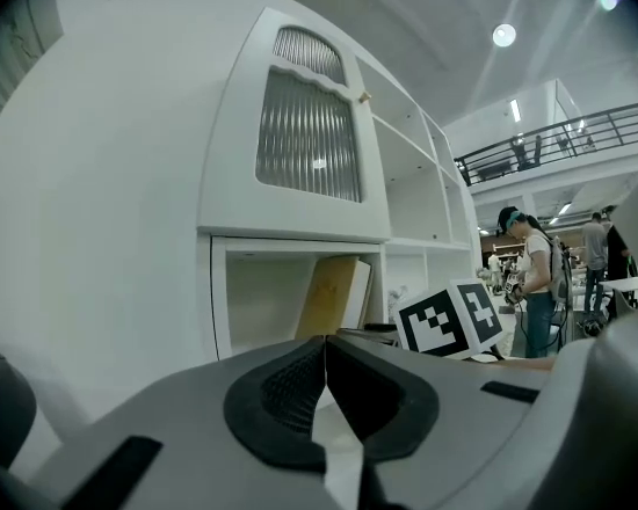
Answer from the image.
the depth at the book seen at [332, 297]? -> 316mm
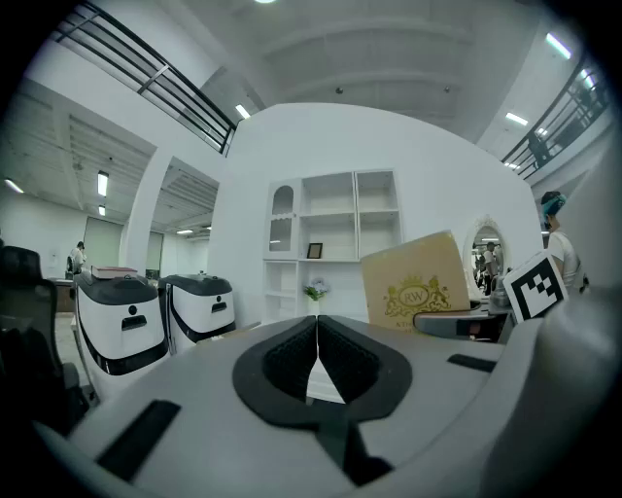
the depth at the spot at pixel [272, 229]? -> 1087mm
